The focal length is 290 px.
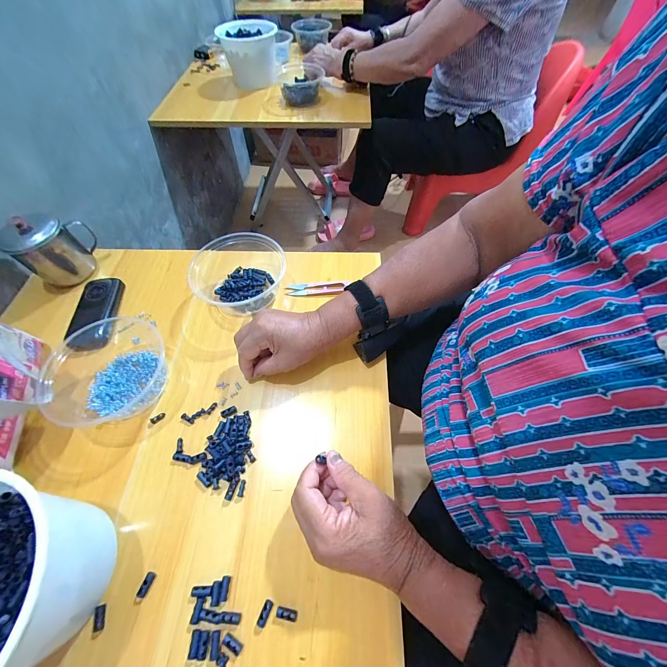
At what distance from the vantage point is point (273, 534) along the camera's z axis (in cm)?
29.9

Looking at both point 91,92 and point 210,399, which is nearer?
point 210,399

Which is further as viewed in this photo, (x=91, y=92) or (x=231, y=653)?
(x=91, y=92)

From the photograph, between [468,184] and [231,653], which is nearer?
[231,653]

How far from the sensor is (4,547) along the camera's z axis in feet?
0.836

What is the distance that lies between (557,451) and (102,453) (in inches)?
17.71

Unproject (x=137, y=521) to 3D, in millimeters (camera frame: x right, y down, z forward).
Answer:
(-210, 201, 305)

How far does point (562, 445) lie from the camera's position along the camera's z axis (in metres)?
0.171

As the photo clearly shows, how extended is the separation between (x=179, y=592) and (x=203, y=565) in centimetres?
2.7

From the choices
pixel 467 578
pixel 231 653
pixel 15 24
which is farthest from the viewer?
pixel 15 24

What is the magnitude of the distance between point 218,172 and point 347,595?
4.474 feet

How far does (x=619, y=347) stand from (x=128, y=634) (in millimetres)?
441

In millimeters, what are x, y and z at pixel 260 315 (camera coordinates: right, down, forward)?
(-85, -21, 333)

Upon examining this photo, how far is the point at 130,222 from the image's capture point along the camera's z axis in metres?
0.719

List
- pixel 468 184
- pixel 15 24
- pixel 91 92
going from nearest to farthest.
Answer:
pixel 15 24, pixel 91 92, pixel 468 184

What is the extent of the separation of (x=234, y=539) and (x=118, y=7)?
3.386ft

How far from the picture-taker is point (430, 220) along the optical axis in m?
1.188

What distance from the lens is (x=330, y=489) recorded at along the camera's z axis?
296 millimetres

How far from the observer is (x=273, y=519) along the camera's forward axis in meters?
0.306

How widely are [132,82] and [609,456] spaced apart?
1043mm

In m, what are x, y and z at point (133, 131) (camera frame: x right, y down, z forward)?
(-0.480, -0.485, 0.684)

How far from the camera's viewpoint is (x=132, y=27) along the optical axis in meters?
0.668

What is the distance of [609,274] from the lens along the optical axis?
162 mm
